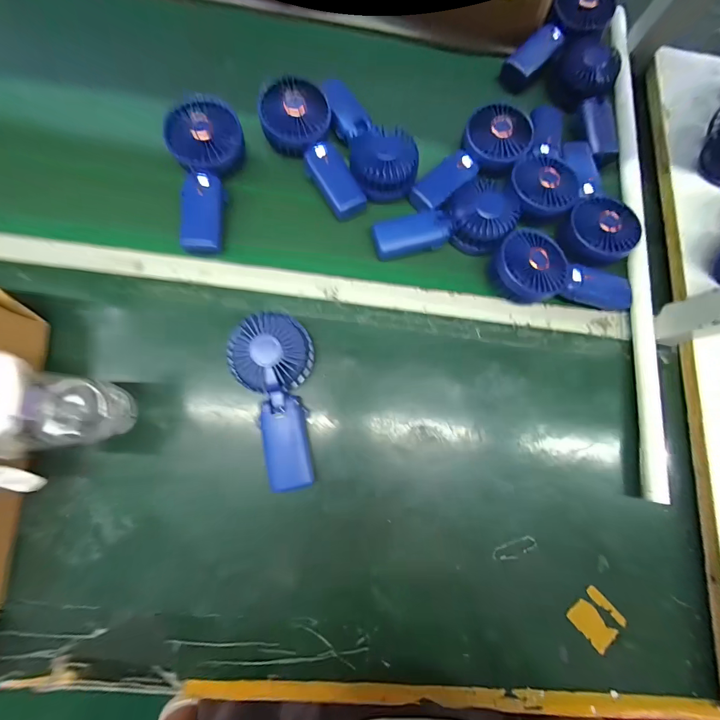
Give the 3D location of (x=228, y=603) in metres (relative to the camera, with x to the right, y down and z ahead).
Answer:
(-0.132, 0.243, 0.309)

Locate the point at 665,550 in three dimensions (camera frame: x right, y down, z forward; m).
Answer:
(0.348, 0.217, 0.353)

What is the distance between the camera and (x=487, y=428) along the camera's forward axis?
0.360 meters

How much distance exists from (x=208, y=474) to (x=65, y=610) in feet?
0.560

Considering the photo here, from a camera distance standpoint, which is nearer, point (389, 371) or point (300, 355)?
point (300, 355)

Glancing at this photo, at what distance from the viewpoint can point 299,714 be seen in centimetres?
32.0

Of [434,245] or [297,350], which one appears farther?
[434,245]

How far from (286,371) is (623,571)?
1.425ft

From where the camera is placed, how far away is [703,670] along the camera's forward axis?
333 millimetres

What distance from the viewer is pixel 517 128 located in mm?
395

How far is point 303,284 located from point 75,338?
26.2cm

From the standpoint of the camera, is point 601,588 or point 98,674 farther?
point 601,588

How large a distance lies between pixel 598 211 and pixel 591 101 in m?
0.187

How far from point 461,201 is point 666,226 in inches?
11.33

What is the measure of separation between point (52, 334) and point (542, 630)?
2.022ft

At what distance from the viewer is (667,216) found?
41.8cm

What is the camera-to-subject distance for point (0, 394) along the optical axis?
21.1 centimetres

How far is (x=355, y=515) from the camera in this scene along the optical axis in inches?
13.39

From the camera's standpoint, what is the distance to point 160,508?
0.321 metres

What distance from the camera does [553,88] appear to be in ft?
1.504

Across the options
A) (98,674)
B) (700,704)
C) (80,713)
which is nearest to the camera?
(98,674)

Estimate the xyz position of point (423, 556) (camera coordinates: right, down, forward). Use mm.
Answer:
(68, 210, 331)

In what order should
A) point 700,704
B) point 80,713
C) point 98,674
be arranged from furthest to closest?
point 80,713, point 700,704, point 98,674
